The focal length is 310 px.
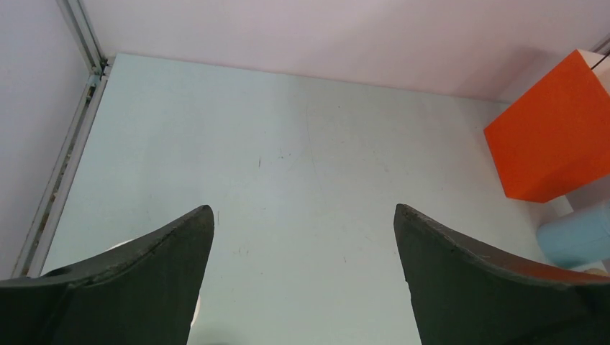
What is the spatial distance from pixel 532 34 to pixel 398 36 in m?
0.334

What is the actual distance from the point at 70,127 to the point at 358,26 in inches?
24.90

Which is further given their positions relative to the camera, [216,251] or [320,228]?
[320,228]

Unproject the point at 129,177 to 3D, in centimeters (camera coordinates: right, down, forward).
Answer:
(-31.7, 0.6, 54.8)

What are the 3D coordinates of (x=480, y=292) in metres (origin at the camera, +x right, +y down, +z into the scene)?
(0.043, 0.030, 0.076)

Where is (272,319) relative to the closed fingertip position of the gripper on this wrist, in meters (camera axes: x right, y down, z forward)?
(-0.052, 0.214, 0.339)

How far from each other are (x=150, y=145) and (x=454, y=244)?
1.995 feet

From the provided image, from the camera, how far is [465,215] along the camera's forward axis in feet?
2.235

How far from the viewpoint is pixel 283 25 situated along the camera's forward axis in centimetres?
66.5

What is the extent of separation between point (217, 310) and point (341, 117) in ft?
1.611

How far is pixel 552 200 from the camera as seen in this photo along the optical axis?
769 mm

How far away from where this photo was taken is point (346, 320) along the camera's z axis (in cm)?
51.3

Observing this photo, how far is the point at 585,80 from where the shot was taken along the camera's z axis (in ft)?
1.965

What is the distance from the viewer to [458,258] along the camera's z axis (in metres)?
0.086

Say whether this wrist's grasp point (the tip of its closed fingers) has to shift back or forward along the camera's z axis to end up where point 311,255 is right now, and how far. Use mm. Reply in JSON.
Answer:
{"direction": "forward", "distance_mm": 405}

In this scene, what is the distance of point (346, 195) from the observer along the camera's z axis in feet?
2.087

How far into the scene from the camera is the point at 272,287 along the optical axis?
0.512 m

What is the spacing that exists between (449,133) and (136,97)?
0.748m

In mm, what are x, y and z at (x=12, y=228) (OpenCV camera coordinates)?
(-448, 83, 467)

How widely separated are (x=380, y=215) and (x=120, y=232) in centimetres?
47.3

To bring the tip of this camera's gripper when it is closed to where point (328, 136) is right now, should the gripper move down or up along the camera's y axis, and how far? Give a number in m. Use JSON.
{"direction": "up", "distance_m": 0.103}

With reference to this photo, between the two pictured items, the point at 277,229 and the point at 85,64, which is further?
the point at 85,64

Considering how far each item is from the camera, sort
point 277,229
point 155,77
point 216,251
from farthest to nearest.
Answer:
1. point 155,77
2. point 277,229
3. point 216,251

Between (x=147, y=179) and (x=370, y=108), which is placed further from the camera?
(x=370, y=108)

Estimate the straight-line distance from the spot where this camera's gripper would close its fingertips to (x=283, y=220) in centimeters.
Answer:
43.4

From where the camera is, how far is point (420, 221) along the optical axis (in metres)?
0.116

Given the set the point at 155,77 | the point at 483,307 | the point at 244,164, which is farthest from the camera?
the point at 155,77
